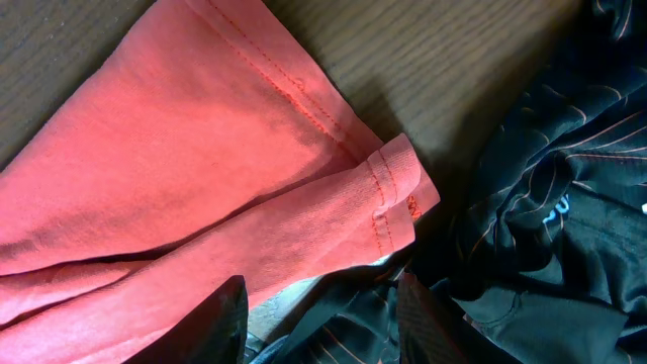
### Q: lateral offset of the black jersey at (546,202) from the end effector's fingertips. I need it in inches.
3.8 inches right

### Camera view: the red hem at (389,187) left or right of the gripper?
Right

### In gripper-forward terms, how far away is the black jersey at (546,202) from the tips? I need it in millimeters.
52 millimeters

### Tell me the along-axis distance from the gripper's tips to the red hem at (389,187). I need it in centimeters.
5.2 centimeters

